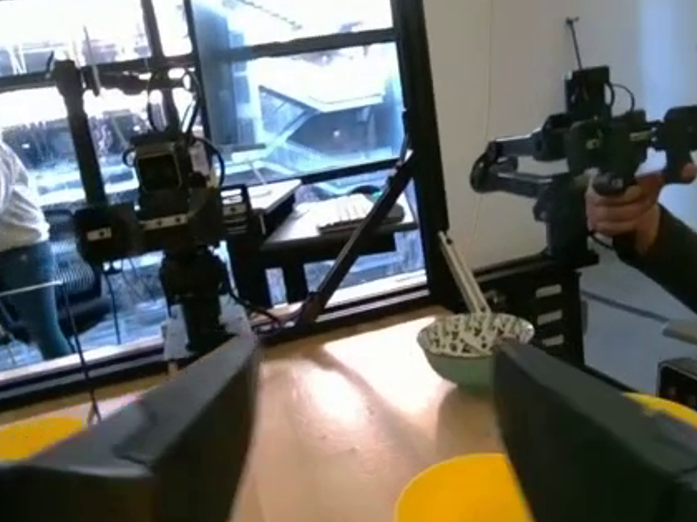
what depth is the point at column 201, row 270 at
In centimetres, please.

72.0cm

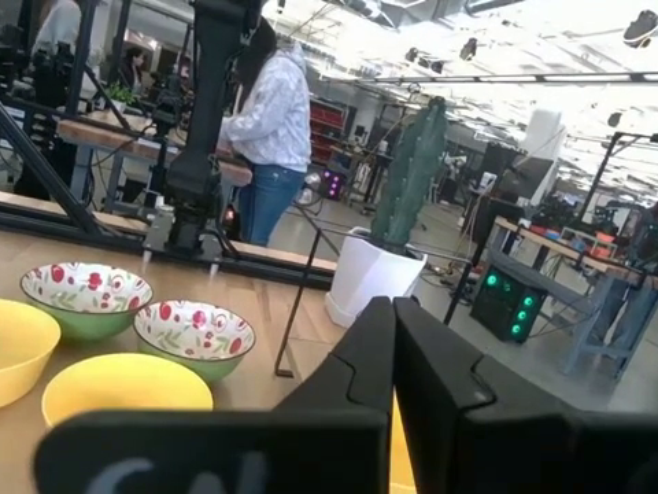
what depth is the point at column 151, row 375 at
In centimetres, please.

39.2cm

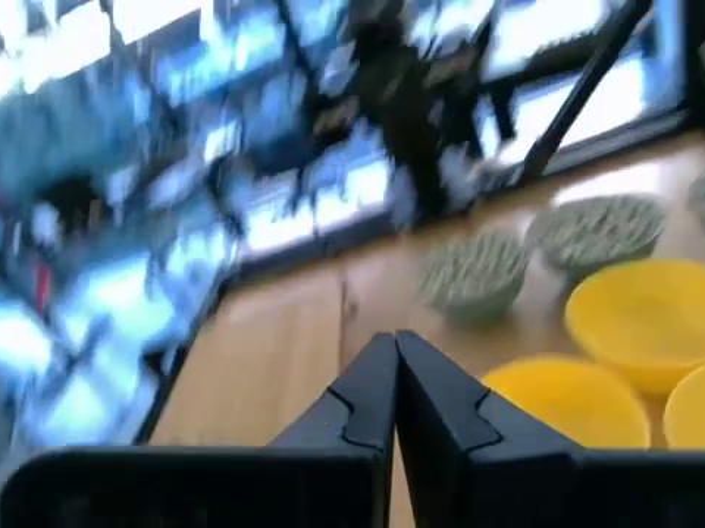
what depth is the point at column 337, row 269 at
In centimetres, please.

71.4cm

